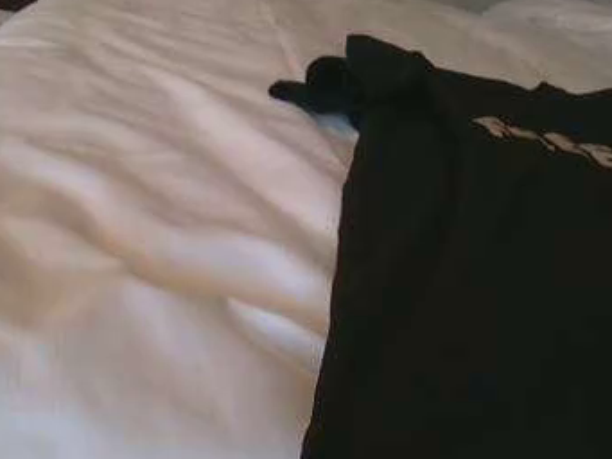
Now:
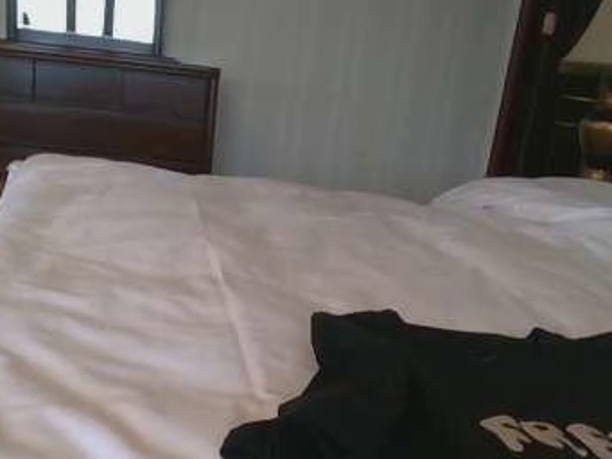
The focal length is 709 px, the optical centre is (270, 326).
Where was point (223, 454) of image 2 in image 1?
[272, 99]
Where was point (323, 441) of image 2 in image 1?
[348, 92]
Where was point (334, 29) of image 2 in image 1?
out of view
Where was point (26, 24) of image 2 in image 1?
out of view
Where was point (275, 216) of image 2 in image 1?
out of view
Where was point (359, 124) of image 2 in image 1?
out of view
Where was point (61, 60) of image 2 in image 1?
out of view
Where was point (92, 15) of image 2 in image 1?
out of view
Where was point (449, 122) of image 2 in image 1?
out of view
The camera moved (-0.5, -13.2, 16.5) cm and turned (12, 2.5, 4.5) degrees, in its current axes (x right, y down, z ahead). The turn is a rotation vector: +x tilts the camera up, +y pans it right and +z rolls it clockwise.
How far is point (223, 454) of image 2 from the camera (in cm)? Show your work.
Same point in image 1: (272, 99)
Lens distortion: small
Without the rotation = (272, 99) rotated by (-12, -2.5, -4.5) degrees = (230, 256)
Shift in y = 256 - 454 = -198 px
Pixels from centre = 256 - 326 = -70 px
Depth = (focal length × move down - pixels from centre × move ahead) / shift = (709 × (-13.2) - (-70) × 16.5) / (-198) = (-9358.8 - (-1155)) / (-198) = -8203.8 / (-198) = 41.4 cm
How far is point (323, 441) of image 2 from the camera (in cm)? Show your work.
Same point in image 1: (348, 92)
Lens distortion: small
Without the rotation = (348, 92) rotated by (-12, -2.5, -4.5) degrees = (302, 245)
Shift in y = 245 - 441 = -196 px
Pixels from centre = 245 - 326 = -81 px
Depth = (focal length × move down - pixels from centre × move ahead) / shift = (709 × (-13.2) - (-81) × 16.5) / (-196) = (-9358.8 - (-1336.5)) / (-196) = -8022.3 / (-196) = 40.9 cm
